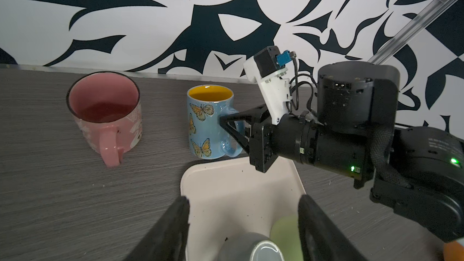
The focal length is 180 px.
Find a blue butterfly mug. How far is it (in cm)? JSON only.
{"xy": [202, 122], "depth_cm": 29.6}
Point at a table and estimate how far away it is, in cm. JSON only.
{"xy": [44, 187], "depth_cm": 27.1}
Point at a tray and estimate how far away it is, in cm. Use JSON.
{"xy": [228, 187], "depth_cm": 37.0}
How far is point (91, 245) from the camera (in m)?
0.255
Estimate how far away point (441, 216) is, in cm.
14.8
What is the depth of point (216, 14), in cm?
41.6
